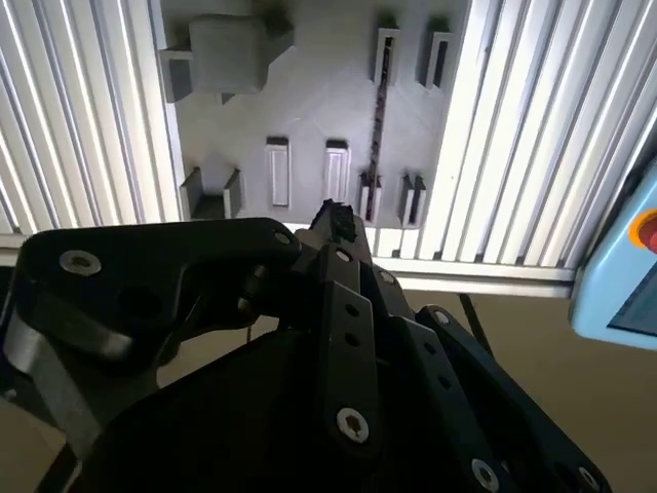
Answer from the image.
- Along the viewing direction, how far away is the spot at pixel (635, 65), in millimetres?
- 294 millimetres, roughly.
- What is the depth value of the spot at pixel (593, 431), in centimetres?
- 169.0 centimetres, roughly.
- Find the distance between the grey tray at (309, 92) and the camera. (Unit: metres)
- It's 0.303 metres away.
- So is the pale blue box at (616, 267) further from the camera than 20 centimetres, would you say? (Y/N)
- Y
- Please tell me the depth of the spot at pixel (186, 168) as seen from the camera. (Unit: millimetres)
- The depth is 337 millimetres.
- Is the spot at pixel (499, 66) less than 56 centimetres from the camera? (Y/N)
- Y
